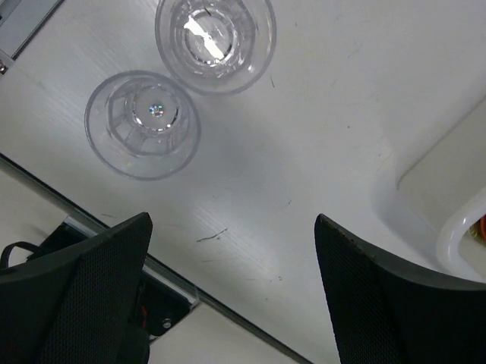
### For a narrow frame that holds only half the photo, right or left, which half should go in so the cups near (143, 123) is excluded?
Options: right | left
right

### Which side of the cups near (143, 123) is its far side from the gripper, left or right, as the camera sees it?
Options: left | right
left

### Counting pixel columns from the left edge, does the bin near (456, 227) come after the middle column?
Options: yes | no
yes

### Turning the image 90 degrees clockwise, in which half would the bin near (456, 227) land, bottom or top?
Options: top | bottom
bottom

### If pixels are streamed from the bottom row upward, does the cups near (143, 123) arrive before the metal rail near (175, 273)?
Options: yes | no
no

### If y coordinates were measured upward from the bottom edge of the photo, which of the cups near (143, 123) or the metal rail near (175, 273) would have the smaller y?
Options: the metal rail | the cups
the metal rail

